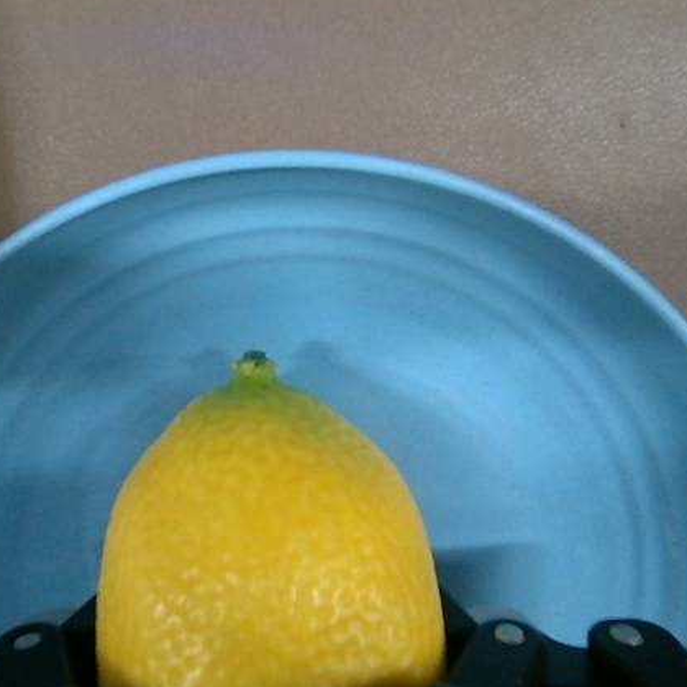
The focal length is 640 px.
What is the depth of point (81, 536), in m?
0.144
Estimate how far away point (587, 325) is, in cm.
12.3
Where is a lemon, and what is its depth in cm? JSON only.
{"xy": [269, 587], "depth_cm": 9.0}
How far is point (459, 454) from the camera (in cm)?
13.8
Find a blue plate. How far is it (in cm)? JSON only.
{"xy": [577, 448], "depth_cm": 13.4}
